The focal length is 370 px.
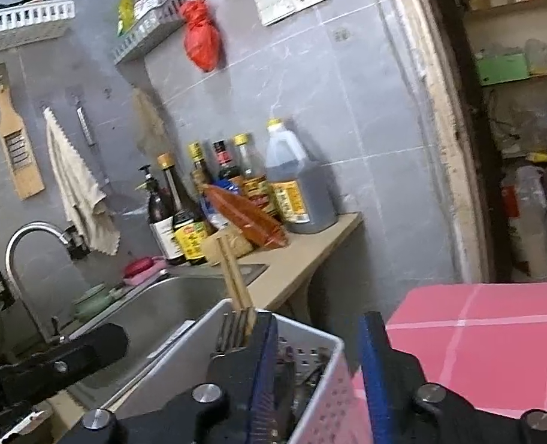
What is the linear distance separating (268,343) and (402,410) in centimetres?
4.5

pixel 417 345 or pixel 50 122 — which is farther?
pixel 50 122

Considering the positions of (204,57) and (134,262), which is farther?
(134,262)

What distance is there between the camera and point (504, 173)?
144.2 cm

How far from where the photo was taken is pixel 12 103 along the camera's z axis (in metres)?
0.711

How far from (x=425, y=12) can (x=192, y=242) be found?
2.280ft

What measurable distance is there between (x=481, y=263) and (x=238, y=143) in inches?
24.91

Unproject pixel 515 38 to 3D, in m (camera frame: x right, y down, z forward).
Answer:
(1.215, -0.969, 1.429)

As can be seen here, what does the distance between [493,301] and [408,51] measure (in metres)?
0.491

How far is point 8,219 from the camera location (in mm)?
701

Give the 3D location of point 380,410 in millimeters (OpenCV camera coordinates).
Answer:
(25, 45, 77)

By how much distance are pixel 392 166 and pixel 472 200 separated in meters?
0.180

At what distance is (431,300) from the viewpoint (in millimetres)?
417

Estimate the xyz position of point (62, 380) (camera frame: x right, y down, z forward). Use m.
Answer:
(-0.095, 0.068, 0.133)

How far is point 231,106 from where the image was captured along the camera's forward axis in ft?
2.954

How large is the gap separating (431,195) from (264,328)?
26.64 inches

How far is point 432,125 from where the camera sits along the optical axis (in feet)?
2.133

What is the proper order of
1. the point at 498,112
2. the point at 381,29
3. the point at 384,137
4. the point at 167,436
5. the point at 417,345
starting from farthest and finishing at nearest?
the point at 498,112
the point at 384,137
the point at 381,29
the point at 417,345
the point at 167,436

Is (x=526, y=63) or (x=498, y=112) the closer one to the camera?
(x=526, y=63)

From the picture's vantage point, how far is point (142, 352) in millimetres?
805

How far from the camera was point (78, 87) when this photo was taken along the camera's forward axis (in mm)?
855

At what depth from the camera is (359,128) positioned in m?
0.732

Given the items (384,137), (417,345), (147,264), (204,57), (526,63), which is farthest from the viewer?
(526,63)
